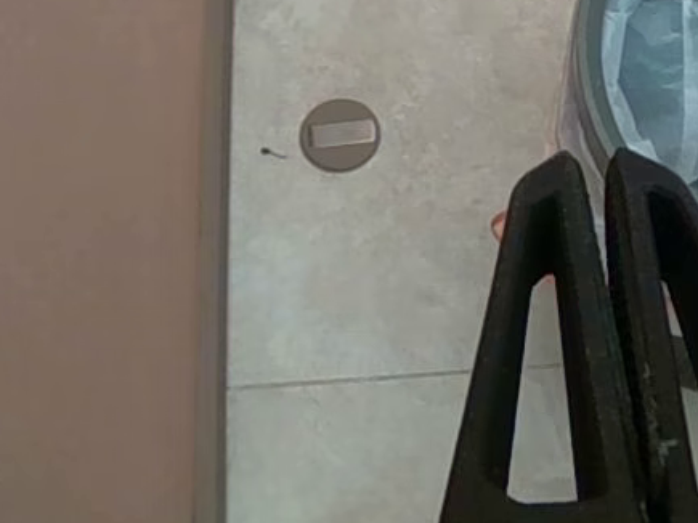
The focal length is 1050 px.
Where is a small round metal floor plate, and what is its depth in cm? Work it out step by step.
Position in the image: (340, 137)
Edge pixels: (299, 136), (381, 136)
Size in pixels = 381 - 299 = 82 px
Real size: about 5.9 cm
Distance from the camera = focal length * real size / size in pixels = 1050 * 5.9 / 82 = 75.5 cm
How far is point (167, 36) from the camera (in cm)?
64.2
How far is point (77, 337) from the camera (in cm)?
49.3
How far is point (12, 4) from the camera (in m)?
0.473
